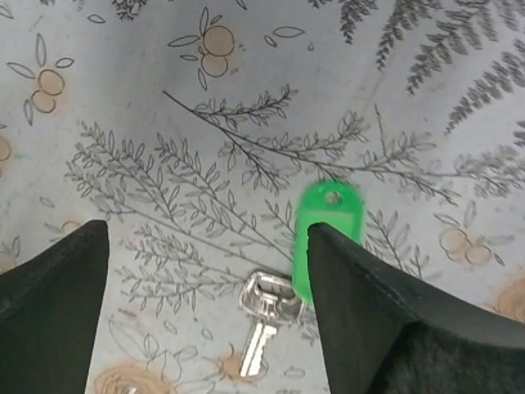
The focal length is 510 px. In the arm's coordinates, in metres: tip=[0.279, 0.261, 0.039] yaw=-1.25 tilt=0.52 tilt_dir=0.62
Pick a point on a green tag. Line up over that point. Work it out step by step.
Green tag: at (331, 204)
Where the gripper would land: (223, 190)
Offset right in the image ~ 0.038 m
Offset up in the image ~ -0.001 m
Image right, in the arm's axes = (cos(yaw), sin(yaw)) = (cos(-1.25), sin(-1.25)) = (0.315, -0.949)
Image up, in the arm's axes = (-sin(yaw), cos(yaw)) = (0.949, 0.315)
Move = offset right * image right + offset up * image up = 0.038 * (0.315, -0.949) + (-0.001) * (0.949, 0.315) = (0.011, -0.036) m
Target = tip + move = (0.279, 0.261) + (0.011, -0.036) = (0.290, 0.225) m
Length of the move = sqrt(0.011**2 + (-0.036)**2) = 0.038 m
Lined up before the move (within 0.02 m)? 0.038 >= 0.02, so no
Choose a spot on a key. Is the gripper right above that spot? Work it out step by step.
Key: at (269, 298)
Where the gripper would land: (223, 190)
Offset right in the image ~ 0.018 m
Offset up in the image ~ -0.044 m
Image right, in the arm's axes = (cos(yaw), sin(yaw)) = (cos(-1.25), sin(-1.25)) = (0.315, -0.949)
Image up, in the arm's axes = (-sin(yaw), cos(yaw)) = (0.949, 0.315)
Move = offset right * image right + offset up * image up = 0.018 * (0.315, -0.949) + (-0.044) * (0.949, 0.315) = (-0.036, -0.031) m
Target = tip + move = (0.279, 0.261) + (-0.036, -0.031) = (0.243, 0.230) m
Length of the move = sqrt((-0.036)**2 + (-0.031)**2) = 0.048 m
Lined up (within 0.02 m)? 0.048 >= 0.02, so no
